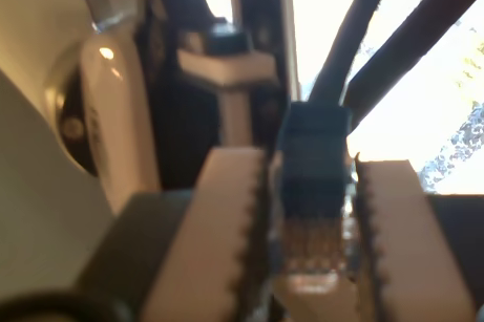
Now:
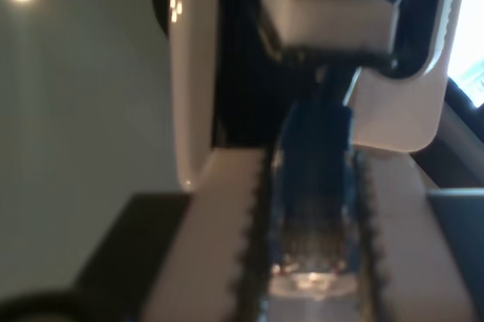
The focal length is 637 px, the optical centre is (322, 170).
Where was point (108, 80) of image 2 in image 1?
out of view
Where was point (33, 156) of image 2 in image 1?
out of view
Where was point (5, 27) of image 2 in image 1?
out of view
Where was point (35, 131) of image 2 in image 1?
out of view
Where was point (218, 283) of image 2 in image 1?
on the gripper
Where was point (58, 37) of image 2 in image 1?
out of view
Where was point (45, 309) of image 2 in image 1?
on the gripper
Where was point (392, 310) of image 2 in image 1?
on the gripper
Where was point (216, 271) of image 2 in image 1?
on the gripper
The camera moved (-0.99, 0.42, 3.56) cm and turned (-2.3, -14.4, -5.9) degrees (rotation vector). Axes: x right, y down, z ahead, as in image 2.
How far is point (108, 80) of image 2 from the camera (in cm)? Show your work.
Match in image 1: out of view, so can't triangulate
Depth ≈ 176.4 cm
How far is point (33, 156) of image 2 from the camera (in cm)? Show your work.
Match in image 1: out of view, so can't triangulate
Depth ≈ 170.8 cm
